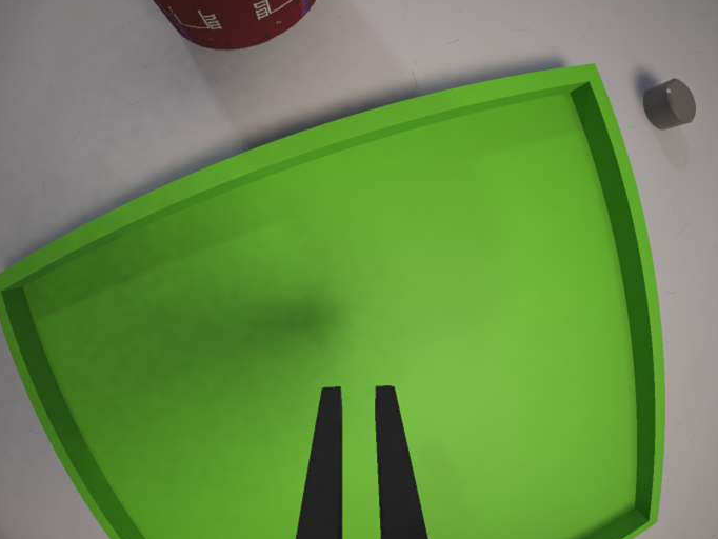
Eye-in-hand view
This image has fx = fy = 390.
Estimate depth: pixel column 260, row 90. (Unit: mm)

136

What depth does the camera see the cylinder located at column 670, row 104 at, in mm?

126

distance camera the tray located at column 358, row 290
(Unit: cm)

14

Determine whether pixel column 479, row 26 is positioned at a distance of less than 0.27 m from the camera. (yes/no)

yes

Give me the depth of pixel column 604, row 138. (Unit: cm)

13

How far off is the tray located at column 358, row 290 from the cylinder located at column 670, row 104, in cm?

16

